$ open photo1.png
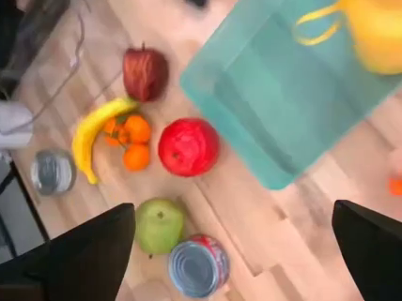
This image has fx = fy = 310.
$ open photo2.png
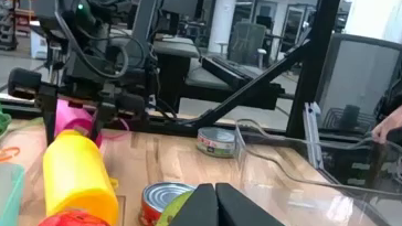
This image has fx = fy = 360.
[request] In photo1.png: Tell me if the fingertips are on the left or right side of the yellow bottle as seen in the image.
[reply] left
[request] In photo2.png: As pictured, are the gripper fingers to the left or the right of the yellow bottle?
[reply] right
